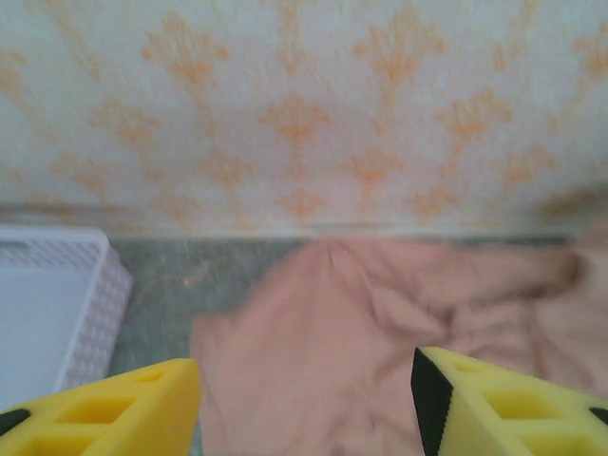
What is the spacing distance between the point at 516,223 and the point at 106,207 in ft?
1.513

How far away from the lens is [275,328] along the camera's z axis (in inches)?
14.90

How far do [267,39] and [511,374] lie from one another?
23.2 centimetres

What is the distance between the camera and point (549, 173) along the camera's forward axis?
1.150 feet

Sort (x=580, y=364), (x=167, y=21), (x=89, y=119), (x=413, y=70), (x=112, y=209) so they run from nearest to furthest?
(x=167, y=21) → (x=413, y=70) → (x=89, y=119) → (x=580, y=364) → (x=112, y=209)

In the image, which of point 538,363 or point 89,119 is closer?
point 89,119

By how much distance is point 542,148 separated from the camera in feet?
1.057

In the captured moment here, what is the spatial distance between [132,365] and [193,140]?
22.9 centimetres

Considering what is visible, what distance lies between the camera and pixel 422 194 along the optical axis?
1.258ft

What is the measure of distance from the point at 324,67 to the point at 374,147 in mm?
93

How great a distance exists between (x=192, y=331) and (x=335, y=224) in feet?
0.629

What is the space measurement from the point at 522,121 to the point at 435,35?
11.6 centimetres

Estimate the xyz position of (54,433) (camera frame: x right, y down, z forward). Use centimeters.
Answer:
(-4.0, 3.3, 6.0)

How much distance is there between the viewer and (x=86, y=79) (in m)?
0.268

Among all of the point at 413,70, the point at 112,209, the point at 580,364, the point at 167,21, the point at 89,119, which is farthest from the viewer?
the point at 112,209

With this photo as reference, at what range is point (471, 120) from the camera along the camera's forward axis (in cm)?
29.5

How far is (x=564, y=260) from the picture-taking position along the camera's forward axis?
399 millimetres

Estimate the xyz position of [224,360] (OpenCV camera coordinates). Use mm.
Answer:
(-73, 129, 365)

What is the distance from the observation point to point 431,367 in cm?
8.0

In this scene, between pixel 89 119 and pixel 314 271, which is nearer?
pixel 89 119

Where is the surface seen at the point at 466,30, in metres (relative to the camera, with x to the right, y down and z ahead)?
(0.104, -0.123, 0.231)

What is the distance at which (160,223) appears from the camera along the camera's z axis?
0.440 metres
